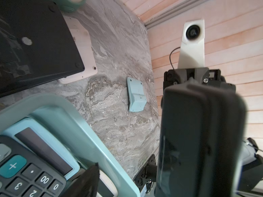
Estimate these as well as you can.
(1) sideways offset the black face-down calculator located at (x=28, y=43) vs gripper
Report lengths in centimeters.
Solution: It's 19 cm to the left.
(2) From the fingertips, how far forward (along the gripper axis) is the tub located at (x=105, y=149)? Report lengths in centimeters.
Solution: Something like 7 cm.
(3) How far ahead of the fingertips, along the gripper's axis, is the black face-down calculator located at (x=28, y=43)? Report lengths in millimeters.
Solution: Approximately 150 mm.
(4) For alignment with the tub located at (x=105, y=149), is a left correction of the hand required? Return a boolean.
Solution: true
